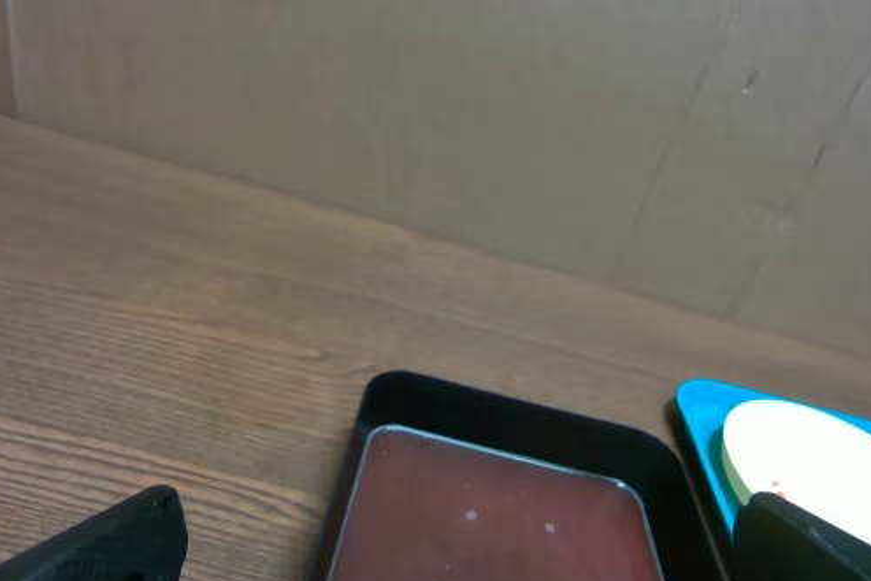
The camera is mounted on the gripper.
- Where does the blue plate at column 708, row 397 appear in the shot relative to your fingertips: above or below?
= above
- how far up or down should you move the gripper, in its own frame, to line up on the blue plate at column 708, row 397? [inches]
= 7.6 down
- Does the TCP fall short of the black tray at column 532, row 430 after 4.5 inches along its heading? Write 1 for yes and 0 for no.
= 1
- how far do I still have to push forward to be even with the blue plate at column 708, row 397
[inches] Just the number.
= 12.7
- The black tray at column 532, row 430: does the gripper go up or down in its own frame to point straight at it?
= down
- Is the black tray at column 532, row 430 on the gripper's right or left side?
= right
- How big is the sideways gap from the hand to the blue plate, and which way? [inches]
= 8.0 right
